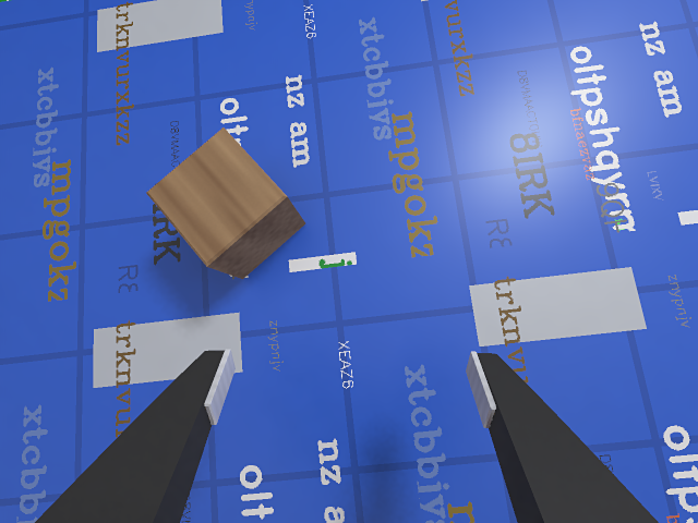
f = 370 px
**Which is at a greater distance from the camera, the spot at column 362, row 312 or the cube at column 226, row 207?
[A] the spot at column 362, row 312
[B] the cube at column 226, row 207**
A

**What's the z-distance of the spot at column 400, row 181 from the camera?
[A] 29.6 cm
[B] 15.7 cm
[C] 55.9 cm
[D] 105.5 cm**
B

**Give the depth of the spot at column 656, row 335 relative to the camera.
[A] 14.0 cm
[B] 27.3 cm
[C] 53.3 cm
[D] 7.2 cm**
A

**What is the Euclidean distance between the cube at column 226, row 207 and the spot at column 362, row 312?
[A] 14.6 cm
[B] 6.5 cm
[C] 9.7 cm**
B

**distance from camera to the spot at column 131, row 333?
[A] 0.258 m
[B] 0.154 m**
B

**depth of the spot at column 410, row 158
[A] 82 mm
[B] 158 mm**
B

